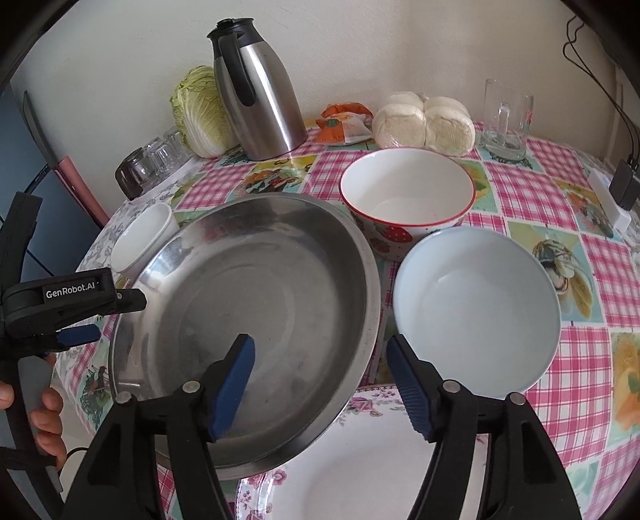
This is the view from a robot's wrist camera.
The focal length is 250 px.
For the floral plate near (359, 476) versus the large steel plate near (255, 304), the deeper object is the large steel plate.
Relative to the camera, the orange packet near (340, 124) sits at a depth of 32.6cm.
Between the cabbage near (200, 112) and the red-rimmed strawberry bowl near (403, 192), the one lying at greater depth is the cabbage.
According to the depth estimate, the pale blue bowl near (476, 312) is 14.4cm from the camera.
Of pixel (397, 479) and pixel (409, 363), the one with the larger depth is pixel (397, 479).
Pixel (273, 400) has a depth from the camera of 13.8cm.
